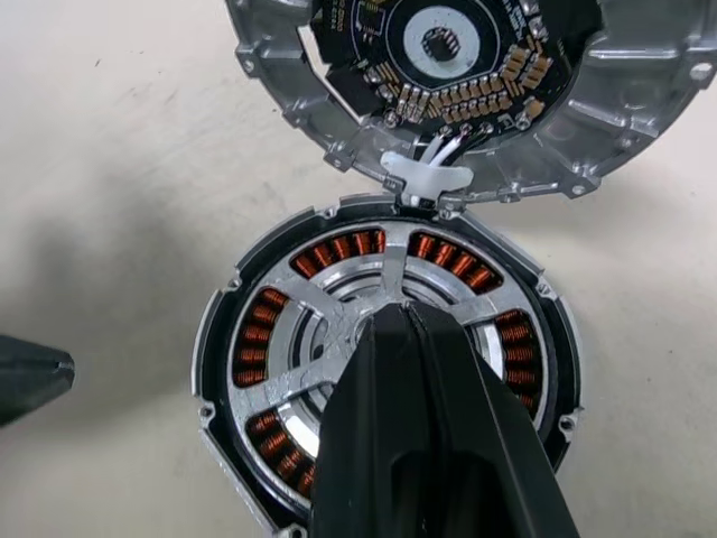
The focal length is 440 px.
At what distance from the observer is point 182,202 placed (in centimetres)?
17.0

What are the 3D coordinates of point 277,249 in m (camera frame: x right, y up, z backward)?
(-0.022, 0.005, -0.122)

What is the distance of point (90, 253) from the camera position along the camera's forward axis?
16.1 centimetres

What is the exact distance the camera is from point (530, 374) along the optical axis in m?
0.105

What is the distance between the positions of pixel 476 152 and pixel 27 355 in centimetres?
11.4

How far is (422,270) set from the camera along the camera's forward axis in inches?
4.56

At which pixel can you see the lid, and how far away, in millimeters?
[481,79], 98 millimeters

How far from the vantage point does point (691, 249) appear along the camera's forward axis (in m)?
0.144

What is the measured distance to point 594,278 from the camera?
5.53 inches

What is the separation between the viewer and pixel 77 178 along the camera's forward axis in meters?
0.179

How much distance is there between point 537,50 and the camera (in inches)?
3.53

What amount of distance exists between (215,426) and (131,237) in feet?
0.305

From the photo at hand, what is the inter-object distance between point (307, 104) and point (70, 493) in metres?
0.123

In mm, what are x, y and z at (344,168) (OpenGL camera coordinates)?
(-3, 27, -118)

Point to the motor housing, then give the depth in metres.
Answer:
(337, 330), 0.108 metres

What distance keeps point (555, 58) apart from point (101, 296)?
15.3 centimetres

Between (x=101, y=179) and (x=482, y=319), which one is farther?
(x=101, y=179)

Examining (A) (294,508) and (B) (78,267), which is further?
(B) (78,267)
